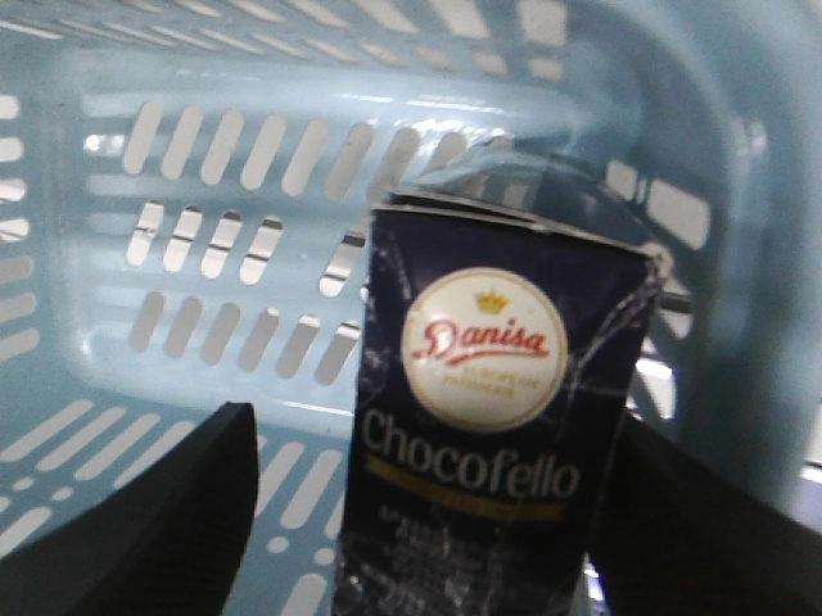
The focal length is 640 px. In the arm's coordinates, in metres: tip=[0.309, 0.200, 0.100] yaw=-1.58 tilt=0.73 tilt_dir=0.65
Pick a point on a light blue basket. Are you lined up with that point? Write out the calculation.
Light blue basket: pixel (198, 150)
Where the gripper would land if lowered vertically: (412, 444)
Gap right in the picture ≈ -0.134 m
Gap up in the picture ≈ 0.108 m
Picture right, in the arm's axes = (cos(yaw), sin(yaw)) = (cos(-1.58), sin(-1.58)) = (-0.009, -1.000)
Picture up, in the arm's axes = (-sin(yaw), cos(yaw)) = (1.000, -0.009)
Move = gap right × picture right + gap up × picture up = -0.134 × (-0.009, -1.000) + 0.108 × (1.000, -0.009) = (0.109, 0.133) m
New position = tip + move = (0.309, 0.200) + (0.109, 0.133) = (0.418, 0.333) m
Distance to move = √(0.109² + 0.133²) = 0.172 m
Lined up (within 0.02 m)? 0.172 ≥ 0.02, so no
